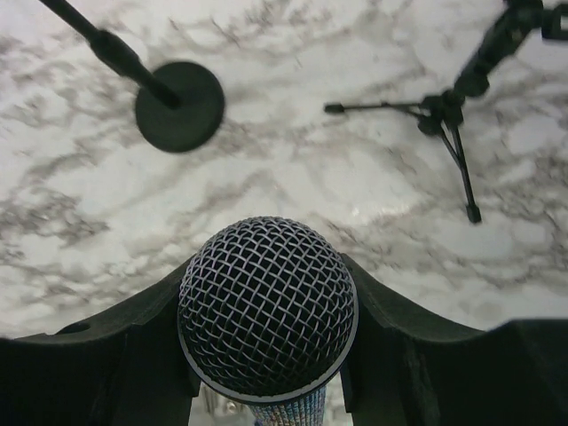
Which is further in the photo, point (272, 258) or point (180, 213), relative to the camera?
point (180, 213)

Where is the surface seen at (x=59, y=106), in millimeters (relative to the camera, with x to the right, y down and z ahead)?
(-289, -137, 438)

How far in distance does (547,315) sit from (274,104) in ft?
1.193

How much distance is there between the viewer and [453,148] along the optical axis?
37.0 cm

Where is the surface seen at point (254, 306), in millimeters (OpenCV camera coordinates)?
(-8, 23, 87)

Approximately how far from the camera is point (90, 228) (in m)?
0.423

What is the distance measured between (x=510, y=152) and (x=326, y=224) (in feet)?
0.682

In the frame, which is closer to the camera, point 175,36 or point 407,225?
point 407,225

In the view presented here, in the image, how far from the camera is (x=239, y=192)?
15.73 inches

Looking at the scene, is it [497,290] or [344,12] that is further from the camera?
[344,12]

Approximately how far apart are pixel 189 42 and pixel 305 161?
0.673 feet

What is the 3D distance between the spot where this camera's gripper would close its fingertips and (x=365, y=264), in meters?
0.247

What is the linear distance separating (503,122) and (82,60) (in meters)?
0.503

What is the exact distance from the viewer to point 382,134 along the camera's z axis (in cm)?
38.1

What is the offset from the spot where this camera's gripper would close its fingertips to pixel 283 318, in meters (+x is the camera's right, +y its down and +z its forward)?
(0.005, 0.004, -0.070)

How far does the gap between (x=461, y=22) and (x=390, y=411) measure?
1.486 ft

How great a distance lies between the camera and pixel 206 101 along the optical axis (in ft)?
1.293

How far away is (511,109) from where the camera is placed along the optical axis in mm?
364

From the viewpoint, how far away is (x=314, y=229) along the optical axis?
15.17 inches

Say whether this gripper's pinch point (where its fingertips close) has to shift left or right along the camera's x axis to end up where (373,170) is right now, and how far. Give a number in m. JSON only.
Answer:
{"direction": "right", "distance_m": 0.101}

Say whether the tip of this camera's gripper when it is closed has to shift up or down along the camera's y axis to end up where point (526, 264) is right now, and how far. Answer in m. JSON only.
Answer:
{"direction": "down", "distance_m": 0.032}

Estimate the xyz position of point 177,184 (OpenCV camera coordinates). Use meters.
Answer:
(-0.129, -0.036, 0.410)

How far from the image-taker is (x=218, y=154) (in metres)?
0.405

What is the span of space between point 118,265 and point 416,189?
355 mm

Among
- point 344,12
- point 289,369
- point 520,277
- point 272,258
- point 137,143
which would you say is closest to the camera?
point 289,369

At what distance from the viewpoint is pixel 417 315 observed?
0.284 ft

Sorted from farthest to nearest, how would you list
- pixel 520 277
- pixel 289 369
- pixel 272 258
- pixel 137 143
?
pixel 137 143, pixel 520 277, pixel 272 258, pixel 289 369
